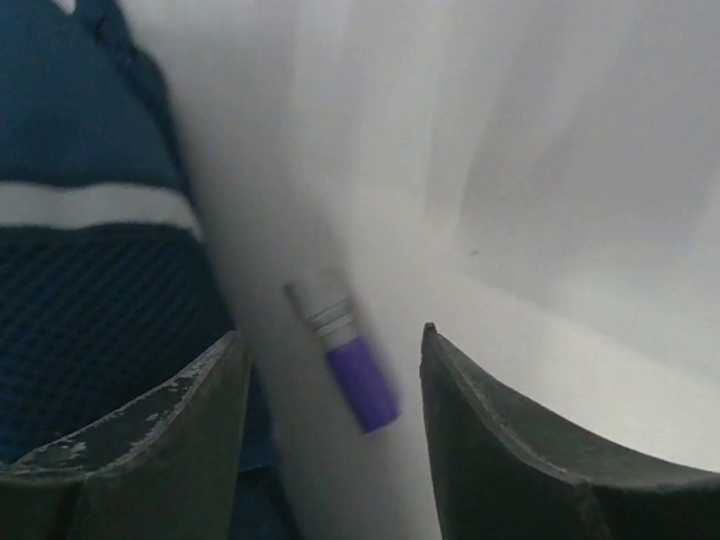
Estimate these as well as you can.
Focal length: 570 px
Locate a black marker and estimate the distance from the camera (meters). No black marker in view, so I can't say.
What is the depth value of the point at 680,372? roughly 0.136 m
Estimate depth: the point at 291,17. roughly 0.178 m
